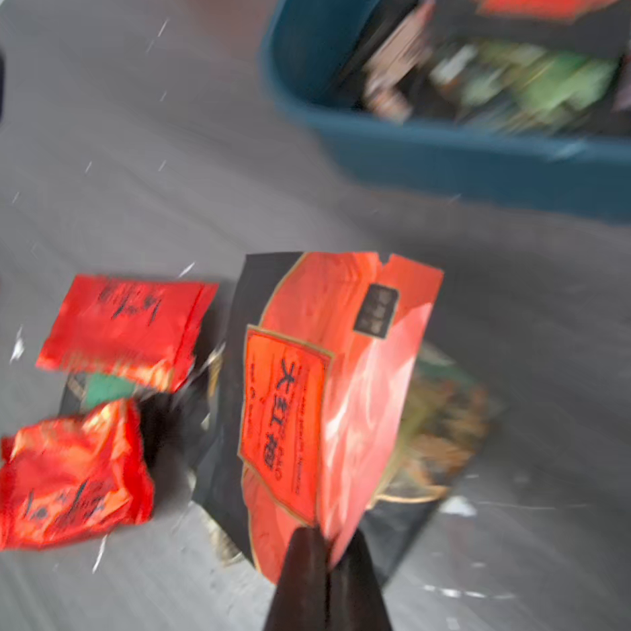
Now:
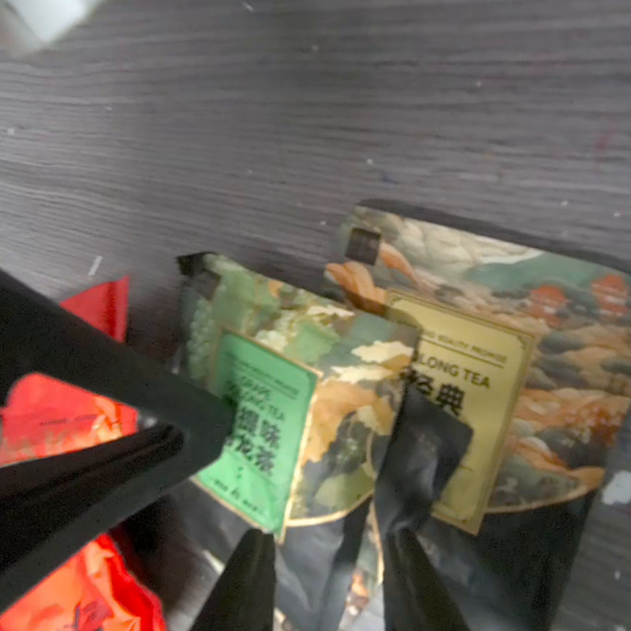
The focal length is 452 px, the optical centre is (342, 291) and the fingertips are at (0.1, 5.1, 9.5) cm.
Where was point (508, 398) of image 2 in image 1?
[411, 433]
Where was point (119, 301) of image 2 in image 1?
[202, 301]
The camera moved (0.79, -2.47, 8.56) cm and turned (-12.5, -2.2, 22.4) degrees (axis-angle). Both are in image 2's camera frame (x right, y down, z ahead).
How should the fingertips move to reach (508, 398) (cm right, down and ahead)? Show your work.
In image 1: (411, 433)
Lens distortion: small
With the camera's turn undone = (411, 433) rotated by (12.5, 2.2, -22.4) degrees = (455, 294)
Parallax in y = 294 - 398 = -104 px
Pixels from centre = 294 - 291 = 3 px
Depth = (focal length * move down - pixels from centre * move ahead) / parallax = (452 * (-2.47) - 3 * 8.56) / (-104) = (-1116.44 - 25.68) / (-104) = -1142.12 / (-104) = 11.0 cm
Right of the camera = (x - centre x) * depth / focal length = (508 - 342) * 11.0 / 452 = 4.0 cm
Down from the camera = (y - centre y) * depth / focal length = (398 - 291) * 11.0 / 452 = 2.6 cm
Offset = (right, down, depth) - fingertips = (4.0, 2.6, 11.0) - (0.1, 5.1, 9.5) = (3.9, -2.5, 1.5) cm
Between the fingers? no
